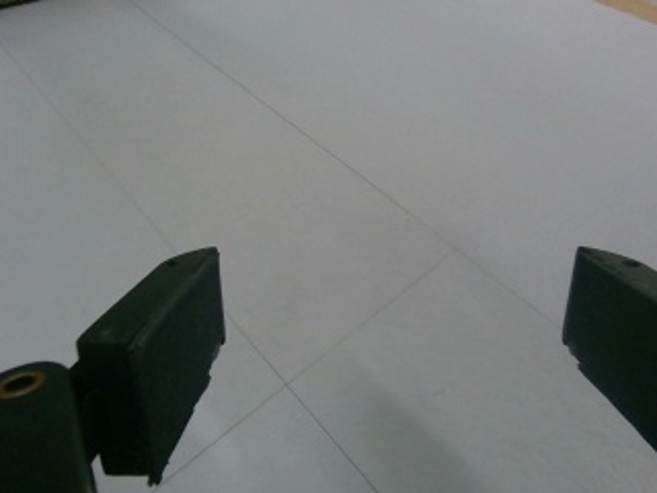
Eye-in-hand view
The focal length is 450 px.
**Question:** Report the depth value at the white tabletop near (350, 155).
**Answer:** 23.5 centimeters

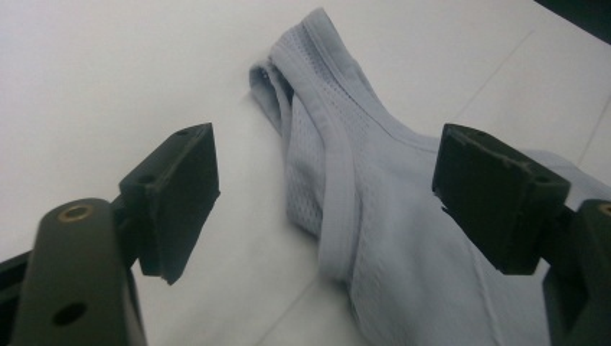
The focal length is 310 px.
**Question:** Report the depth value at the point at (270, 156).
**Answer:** 19.4 centimeters

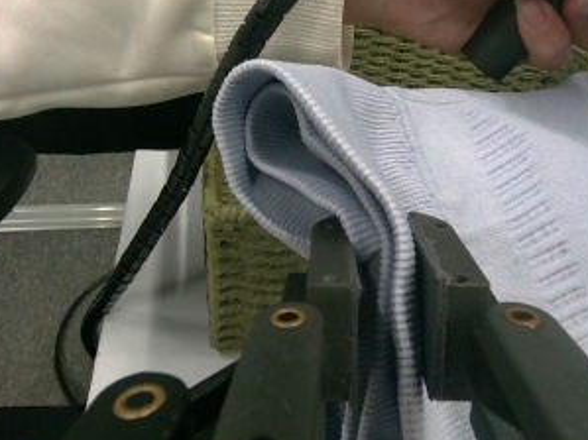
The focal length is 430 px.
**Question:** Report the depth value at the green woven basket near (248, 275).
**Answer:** 22.3 centimeters

